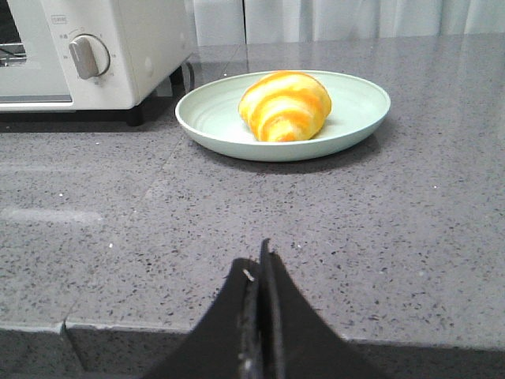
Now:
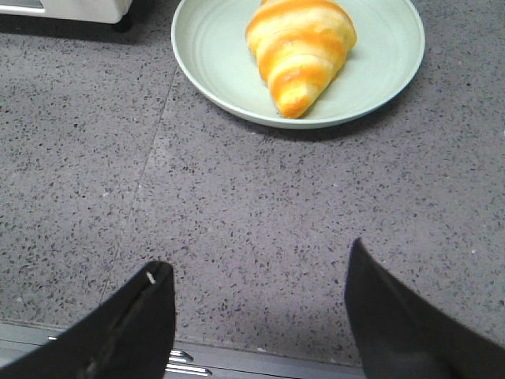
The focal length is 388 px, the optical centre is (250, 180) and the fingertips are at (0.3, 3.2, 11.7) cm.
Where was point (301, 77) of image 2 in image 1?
[286, 119]
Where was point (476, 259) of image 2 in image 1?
[486, 241]
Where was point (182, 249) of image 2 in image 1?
[172, 252]
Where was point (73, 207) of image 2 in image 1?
[66, 229]
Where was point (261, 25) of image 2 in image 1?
[250, 94]
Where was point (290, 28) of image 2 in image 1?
[274, 89]
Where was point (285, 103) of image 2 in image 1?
[273, 139]
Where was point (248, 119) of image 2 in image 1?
[241, 156]
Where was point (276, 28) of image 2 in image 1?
[262, 92]
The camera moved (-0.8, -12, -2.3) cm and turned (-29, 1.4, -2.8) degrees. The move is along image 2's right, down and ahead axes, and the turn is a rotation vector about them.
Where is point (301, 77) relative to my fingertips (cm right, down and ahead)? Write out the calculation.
Match in image 1: (286, 119)
Lens distortion: small
Without the rotation = (286, 119) rotated by (29, -1.4, 2.8) degrees = (293, -119)
Shift in y = -119 − 77 = -196 px
Pixels from centre = -119 − 180 = -299 px
Depth = (focal length × move down − pixels from centre × move ahead) ÷ shift = (388 × (-12) − (-299) × (-2.3)) ÷ (-196) = (-4656 − 687.7) ÷ (-196) = -5343.7 ÷ (-196) = 27.3 cm
Right of the camera = (x − centre x) × depth ÷ focal length = (301 − 250) × 27.3 ÷ 388 = 3.6 cm
Down from the camera = (y − centre y) × depth ÷ focal length = (77 − 180) × 27.3 ÷ 388 = -7.2 cm
From the fingertips = (right, down, depth) − fingertips = (3.6, -7.2, 27.3) − (0.3, 3.2, 11.7) = (3.3, -10.4, 15.6) cm
Between the fingers? no
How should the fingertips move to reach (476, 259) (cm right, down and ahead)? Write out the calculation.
Match in image 1: (486, 241)
Lens distortion: small
Without the rotation = (486, 241) rotated by (29, -1.4, 2.8) degrees = (485, 51)
Shift in y = 51 − 259 = -208 px
Pixels from centre = 51 − 180 = -129 px
Depth = (focal length × move down − pixels from centre × move ahead) ÷ shift = (388 × (-12) − (-129) × (-2.3)) ÷ (-208) = (-4656 − 296.7) ÷ (-208) = -4952.7 ÷ (-208) = 23.8 cm
Right of the camera ≈ 13.7 cm
Down from the camera ≈ 4.8 cm
From the fingertips = (right, down, depth) − fingertips = (13.7, 4.8, 23.8) − (0.3, 3.2, 11.7) = (13.4, 1.6, 12.1) cm
Between the fingers? no
